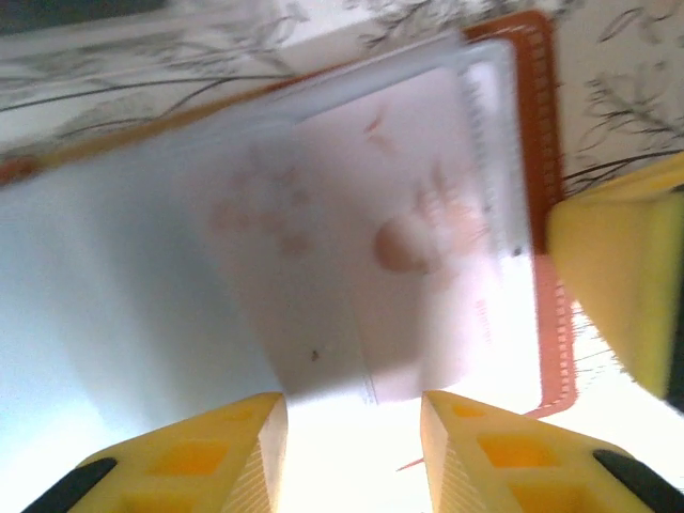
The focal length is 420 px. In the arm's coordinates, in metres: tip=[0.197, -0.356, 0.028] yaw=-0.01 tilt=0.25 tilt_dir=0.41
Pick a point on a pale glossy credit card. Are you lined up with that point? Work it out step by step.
Pale glossy credit card: at (418, 235)
Going straight down, the gripper lands at: (347, 393)
Error right in the image ≈ 0.016 m
Error up in the image ≈ 0.038 m
Image right, in the arm's axes = (cos(yaw), sin(yaw)) = (cos(-0.01), sin(-0.01)) = (1.000, -0.010)
Image up, in the arm's axes = (-sin(yaw), cos(yaw)) = (0.010, 1.000)
Move = error right × image right + error up × image up = 0.016 × (1.000, -0.010) + 0.038 × (0.010, 1.000) = (0.016, 0.038) m
Goal = tip + move = (0.197, -0.356) + (0.016, 0.038) = (0.213, -0.318) m
Length of the move = √(0.016² + 0.038²) = 0.041 m
Lined up (within 0.02 m)? 0.041 ≥ 0.02, so no
